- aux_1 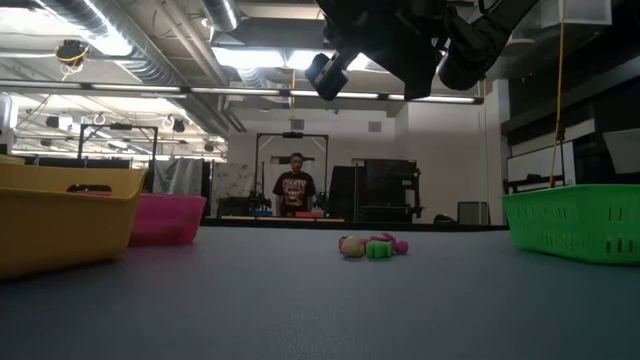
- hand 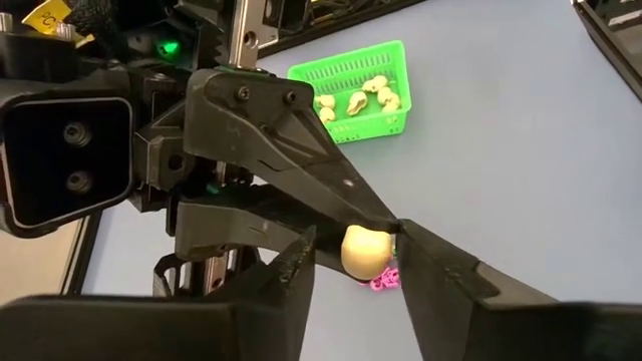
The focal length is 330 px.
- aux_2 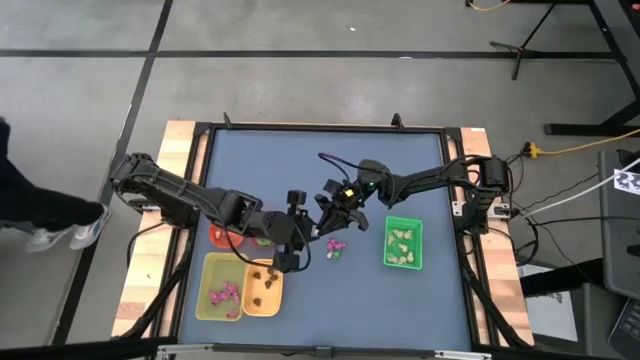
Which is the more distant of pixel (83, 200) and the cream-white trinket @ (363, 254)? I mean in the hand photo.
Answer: I'd go with pixel (83, 200).
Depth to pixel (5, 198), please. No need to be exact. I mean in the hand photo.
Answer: The camera is 10 cm from pixel (5, 198).
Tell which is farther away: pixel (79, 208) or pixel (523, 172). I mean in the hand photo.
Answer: It would be pixel (523, 172).
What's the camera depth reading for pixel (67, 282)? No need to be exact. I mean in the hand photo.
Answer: Depth: 46 cm.
